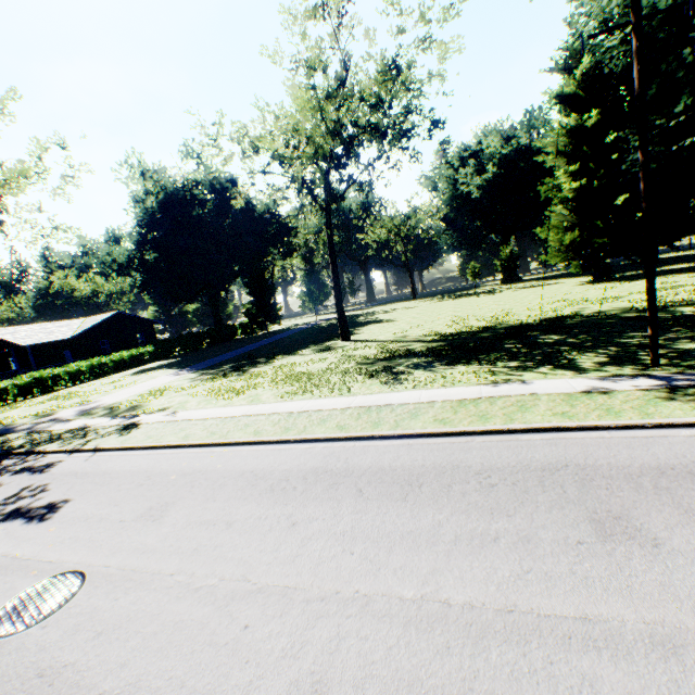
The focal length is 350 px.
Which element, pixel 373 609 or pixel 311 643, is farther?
pixel 373 609

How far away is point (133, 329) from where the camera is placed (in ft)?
148

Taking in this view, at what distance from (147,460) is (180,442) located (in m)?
1.00

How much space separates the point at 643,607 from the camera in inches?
138

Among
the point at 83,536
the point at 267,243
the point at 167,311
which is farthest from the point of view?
the point at 167,311

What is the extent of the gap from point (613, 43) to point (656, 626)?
4050cm

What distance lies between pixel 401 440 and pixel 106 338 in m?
45.0

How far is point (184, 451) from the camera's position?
1027cm

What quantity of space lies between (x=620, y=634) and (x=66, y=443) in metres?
16.3

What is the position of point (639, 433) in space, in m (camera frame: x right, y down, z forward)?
(5.59, 1.66, 6.66)

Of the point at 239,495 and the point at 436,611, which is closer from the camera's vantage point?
the point at 436,611

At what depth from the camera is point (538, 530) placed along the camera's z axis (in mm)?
4746

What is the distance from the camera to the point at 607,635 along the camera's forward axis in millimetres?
3309

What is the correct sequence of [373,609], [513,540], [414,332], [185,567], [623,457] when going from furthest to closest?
1. [414,332]
2. [623,457]
3. [185,567]
4. [513,540]
5. [373,609]

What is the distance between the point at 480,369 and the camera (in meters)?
12.8

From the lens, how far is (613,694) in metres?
2.87

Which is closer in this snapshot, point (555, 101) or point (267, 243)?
point (555, 101)

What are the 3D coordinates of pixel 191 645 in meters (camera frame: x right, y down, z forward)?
(-1.80, 3.44, 4.01)

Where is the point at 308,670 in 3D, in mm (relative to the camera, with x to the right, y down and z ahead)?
(-388, 3254, 3500)

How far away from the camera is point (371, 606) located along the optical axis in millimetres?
4074

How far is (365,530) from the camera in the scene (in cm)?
539

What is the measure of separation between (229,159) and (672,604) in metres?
33.0

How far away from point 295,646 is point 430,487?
3.27 metres
